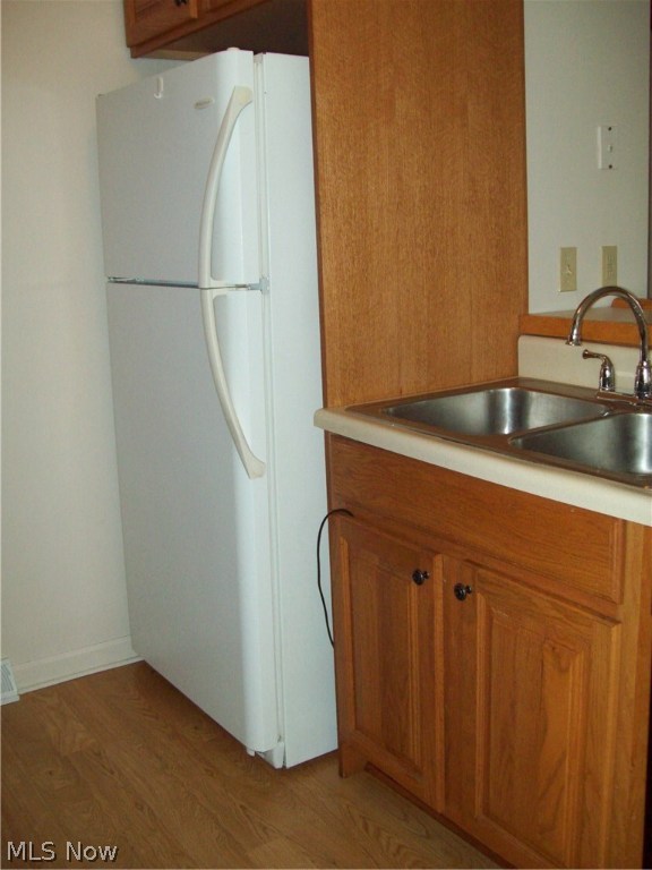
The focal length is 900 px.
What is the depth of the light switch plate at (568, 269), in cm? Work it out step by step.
Endpoints: (568, 246), (568, 292)
Physical size ~ 12.1 cm
Size in the image = 292 - 246 = 46 px
Distance = focal length * physical size / size in the image = 900 * 12.1 / 46 = 236.7 cm
